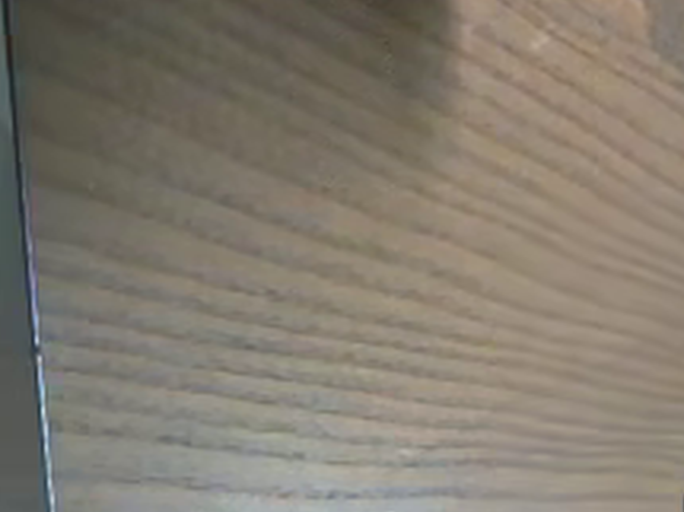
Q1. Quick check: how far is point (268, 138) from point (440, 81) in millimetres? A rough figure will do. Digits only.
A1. 29

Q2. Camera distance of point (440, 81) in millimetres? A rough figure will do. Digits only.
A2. 132

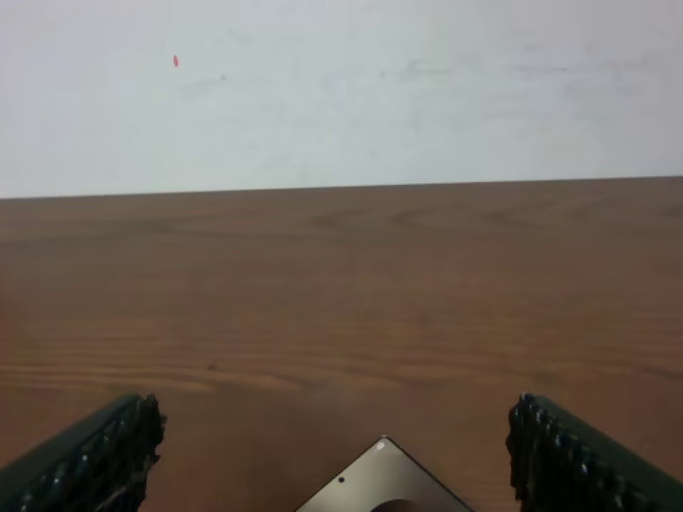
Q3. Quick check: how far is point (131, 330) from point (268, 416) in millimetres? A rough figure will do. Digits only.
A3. 153

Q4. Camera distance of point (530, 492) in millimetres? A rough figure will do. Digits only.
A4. 90

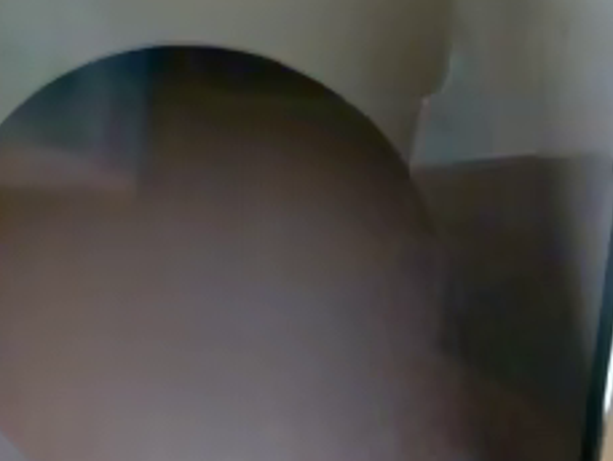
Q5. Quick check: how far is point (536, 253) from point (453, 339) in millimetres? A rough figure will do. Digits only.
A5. 11

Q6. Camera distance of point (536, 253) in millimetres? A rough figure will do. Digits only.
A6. 82

